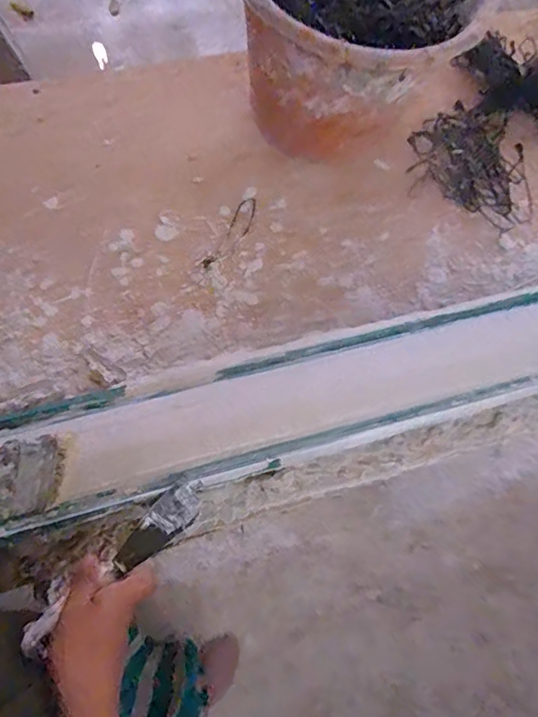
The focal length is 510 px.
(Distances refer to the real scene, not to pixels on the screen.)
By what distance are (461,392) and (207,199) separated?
364 mm

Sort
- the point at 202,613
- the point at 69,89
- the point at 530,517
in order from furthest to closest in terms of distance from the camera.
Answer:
1. the point at 530,517
2. the point at 202,613
3. the point at 69,89

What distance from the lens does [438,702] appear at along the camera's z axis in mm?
1251

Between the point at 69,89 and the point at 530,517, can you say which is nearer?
the point at 69,89

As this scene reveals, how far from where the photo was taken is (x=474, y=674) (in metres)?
1.290

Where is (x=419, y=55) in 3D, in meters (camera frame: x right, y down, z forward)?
(0.136, -0.278, 0.487)

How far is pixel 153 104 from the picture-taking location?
2.165 ft

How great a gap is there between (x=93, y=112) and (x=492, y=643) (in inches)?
56.34

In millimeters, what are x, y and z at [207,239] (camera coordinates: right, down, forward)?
(-75, -141, 604)

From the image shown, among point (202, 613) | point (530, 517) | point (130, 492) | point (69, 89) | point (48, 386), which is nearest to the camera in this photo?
point (130, 492)

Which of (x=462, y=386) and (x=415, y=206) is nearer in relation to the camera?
(x=462, y=386)

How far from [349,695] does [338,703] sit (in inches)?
1.31

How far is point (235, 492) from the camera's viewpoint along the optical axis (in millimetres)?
498

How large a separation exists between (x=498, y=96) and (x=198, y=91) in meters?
0.409

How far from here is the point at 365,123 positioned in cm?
58.9

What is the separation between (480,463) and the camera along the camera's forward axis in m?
1.415

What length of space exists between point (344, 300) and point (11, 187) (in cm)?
41.5

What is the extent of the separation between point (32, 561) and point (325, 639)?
1006mm

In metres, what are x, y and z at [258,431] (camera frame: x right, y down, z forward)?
(-0.011, 0.067, 0.466)

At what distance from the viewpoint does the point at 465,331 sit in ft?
1.773

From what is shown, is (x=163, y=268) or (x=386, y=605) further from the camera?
(x=386, y=605)

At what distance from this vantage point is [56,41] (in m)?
1.712

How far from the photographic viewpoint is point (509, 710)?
1276 mm
